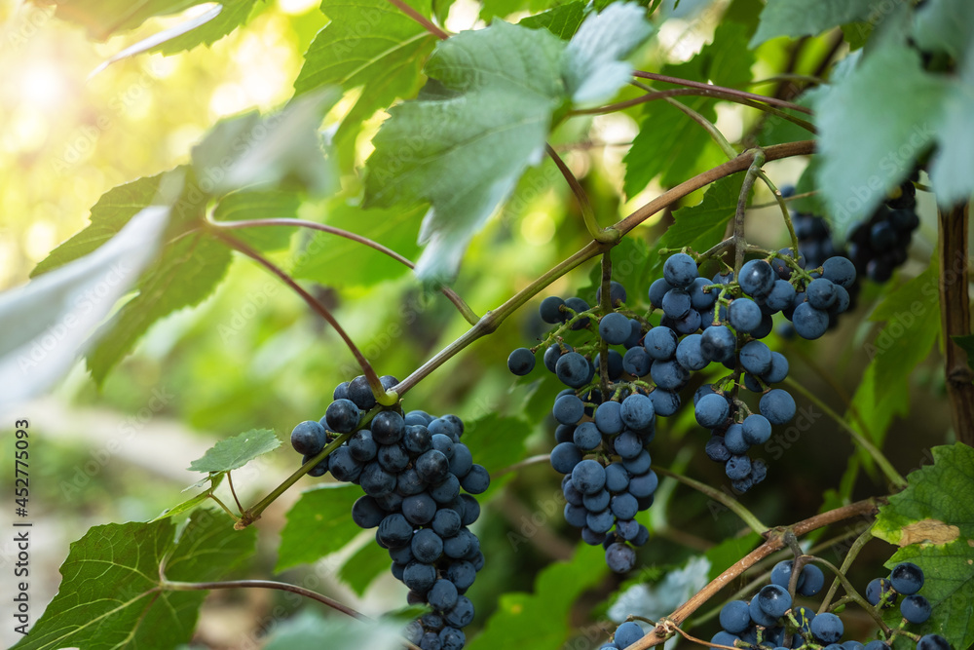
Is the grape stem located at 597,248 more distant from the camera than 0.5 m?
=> No.
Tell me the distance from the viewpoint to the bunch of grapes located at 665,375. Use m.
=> About 0.370 m.
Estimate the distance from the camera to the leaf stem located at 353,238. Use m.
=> About 0.405 m.
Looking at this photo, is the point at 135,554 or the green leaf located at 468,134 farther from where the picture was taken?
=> The point at 135,554.
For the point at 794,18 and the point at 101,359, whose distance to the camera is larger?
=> The point at 101,359.
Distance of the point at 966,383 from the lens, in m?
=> About 0.450 m.
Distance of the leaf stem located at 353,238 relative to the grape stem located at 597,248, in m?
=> About 0.117 m.
